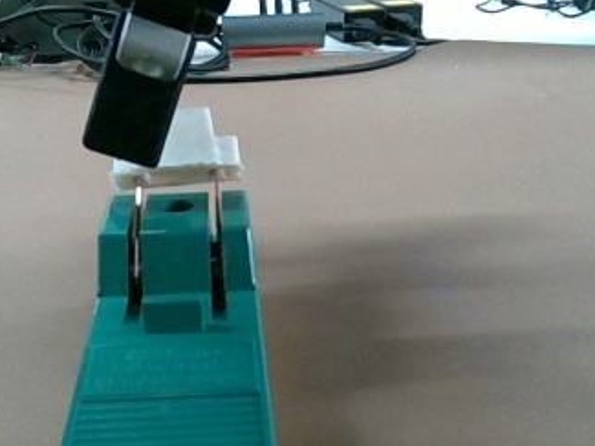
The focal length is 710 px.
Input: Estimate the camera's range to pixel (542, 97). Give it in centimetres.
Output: The camera is separated from pixel (542, 97) by 48.7 centimetres.
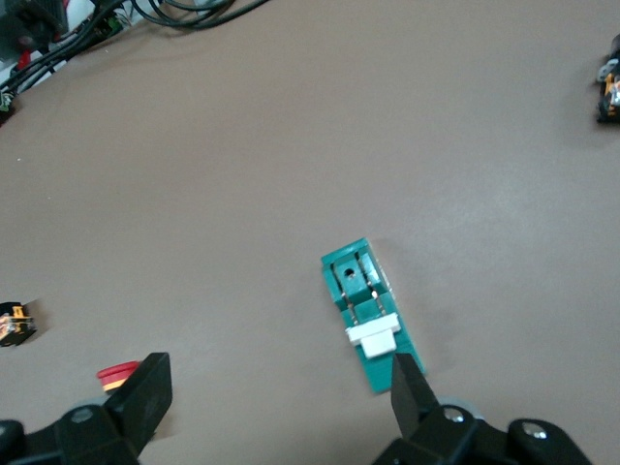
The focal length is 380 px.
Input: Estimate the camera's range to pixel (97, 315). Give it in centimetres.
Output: The camera is separated from pixel (97, 315) by 41.8 centimetres.
